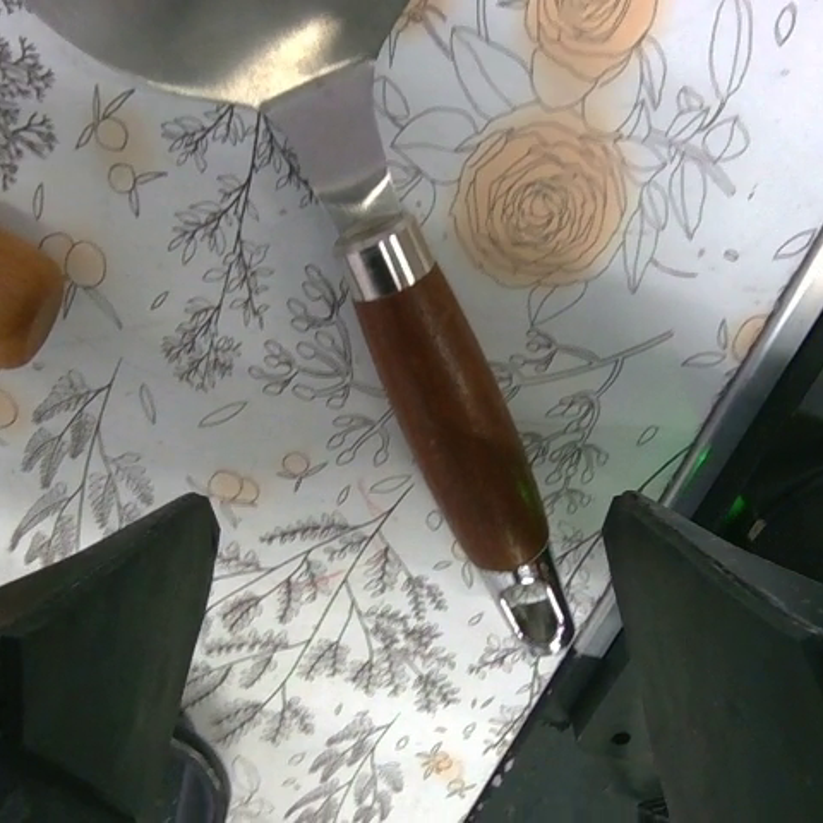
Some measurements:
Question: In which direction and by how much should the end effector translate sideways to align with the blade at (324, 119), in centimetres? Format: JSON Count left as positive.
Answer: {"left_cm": 1.8}

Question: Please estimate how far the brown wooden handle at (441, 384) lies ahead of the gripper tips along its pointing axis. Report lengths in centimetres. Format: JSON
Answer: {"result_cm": 2.8}

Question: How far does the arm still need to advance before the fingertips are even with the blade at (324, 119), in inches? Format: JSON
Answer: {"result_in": 2.6}

